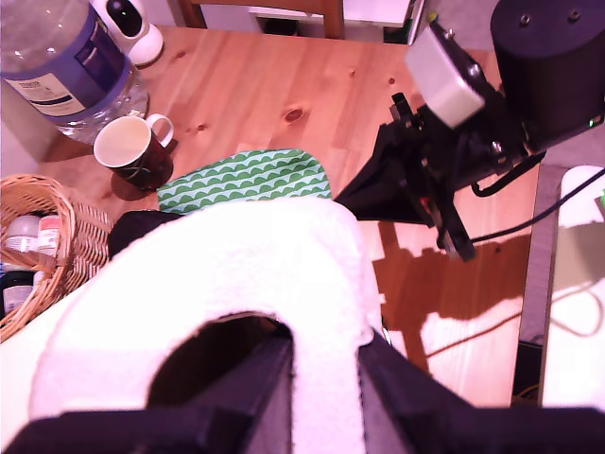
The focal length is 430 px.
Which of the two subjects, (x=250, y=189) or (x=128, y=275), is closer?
(x=128, y=275)

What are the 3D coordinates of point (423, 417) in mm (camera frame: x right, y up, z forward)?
(17, -28, 65)

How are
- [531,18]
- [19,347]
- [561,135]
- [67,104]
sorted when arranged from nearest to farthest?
[531,18] → [561,135] → [19,347] → [67,104]

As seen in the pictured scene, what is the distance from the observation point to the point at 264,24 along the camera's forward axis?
1.210 meters

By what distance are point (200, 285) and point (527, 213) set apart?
0.513 meters

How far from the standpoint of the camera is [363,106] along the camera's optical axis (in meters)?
0.628

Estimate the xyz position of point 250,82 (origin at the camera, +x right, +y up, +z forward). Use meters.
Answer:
(-0.092, 0.238, 0.684)

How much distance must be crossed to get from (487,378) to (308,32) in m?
1.053

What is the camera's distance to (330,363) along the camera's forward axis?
0.323 feet

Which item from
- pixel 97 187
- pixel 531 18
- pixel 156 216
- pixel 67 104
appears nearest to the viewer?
pixel 531 18

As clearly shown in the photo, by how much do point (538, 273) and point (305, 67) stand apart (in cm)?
80.9

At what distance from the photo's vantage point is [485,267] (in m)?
0.504

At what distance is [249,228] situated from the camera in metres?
0.102

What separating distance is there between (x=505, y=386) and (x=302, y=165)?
1.128 ft

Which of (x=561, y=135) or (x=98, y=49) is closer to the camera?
(x=561, y=135)

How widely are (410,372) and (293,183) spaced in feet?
1.585

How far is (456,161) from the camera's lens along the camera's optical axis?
293mm

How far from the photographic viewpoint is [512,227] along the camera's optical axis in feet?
1.696

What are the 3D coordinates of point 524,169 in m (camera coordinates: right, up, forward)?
(0.157, 0.046, 0.313)

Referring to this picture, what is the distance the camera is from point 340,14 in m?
0.738

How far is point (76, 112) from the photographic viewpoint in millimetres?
599

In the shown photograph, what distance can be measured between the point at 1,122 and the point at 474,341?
71.2 centimetres

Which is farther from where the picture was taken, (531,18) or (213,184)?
(213,184)
